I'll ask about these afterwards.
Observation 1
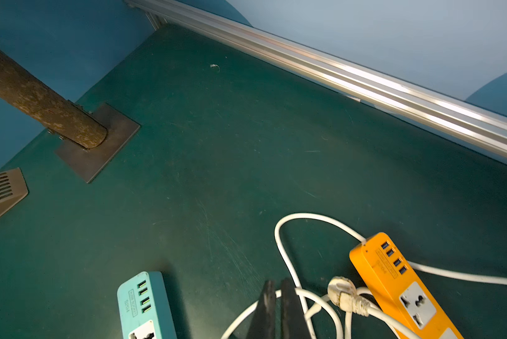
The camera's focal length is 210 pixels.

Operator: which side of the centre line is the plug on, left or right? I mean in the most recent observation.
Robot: Right.
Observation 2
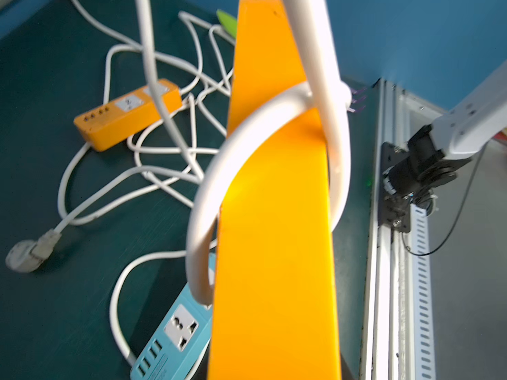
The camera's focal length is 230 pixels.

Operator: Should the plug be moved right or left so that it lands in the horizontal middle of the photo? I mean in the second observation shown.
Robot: Right.
